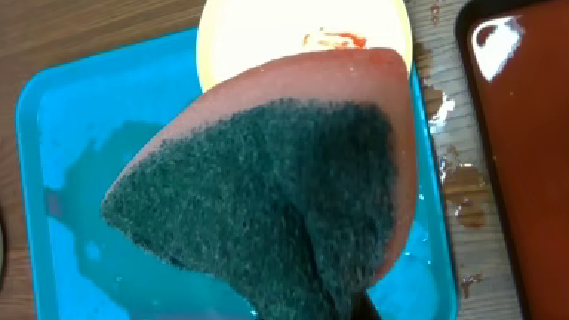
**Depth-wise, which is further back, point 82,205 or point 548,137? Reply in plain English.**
Comparing point 82,205 with point 548,137, the object at greater depth is point 82,205.

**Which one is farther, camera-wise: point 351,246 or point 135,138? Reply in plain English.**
Of point 351,246 and point 135,138, the one sitting further away is point 135,138.

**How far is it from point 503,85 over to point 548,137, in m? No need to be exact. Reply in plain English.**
Between point 503,85 and point 548,137, the distance is 0.05 m.

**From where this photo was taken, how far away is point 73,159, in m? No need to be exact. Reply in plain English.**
The distance between the lens and point 73,159 is 0.51 m.

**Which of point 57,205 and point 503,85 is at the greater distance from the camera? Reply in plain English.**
Between point 57,205 and point 503,85, the one lying at greater depth is point 57,205.

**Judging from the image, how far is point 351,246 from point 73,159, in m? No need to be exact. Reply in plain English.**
Going straight from point 351,246 to point 73,159 covers 0.49 m.

